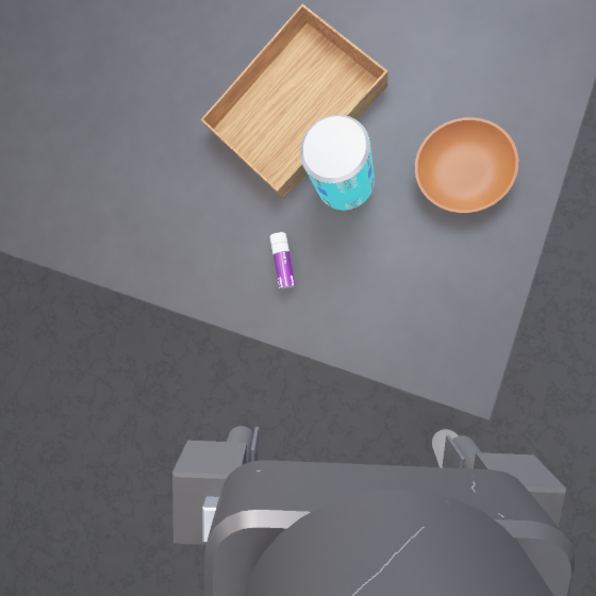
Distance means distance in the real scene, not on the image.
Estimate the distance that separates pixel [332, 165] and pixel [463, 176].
About 18 centimeters.
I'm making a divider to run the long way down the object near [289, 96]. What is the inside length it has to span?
About 19 centimeters.
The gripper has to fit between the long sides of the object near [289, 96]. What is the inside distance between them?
About 15 centimeters.
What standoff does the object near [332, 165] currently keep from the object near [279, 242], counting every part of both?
About 6 centimeters.
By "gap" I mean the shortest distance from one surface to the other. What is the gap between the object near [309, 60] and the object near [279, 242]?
About 5 centimeters.
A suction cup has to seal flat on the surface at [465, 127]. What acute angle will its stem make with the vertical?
About 50°.
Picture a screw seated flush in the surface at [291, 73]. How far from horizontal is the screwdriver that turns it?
About 90°.
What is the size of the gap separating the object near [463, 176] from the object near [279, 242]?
About 17 centimeters.
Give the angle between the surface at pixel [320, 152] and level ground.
About 0°.
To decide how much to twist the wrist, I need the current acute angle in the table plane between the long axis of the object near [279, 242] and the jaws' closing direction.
About 77°.
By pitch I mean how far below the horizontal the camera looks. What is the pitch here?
About 77°.
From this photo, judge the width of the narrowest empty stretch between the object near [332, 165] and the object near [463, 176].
About 5 centimeters.
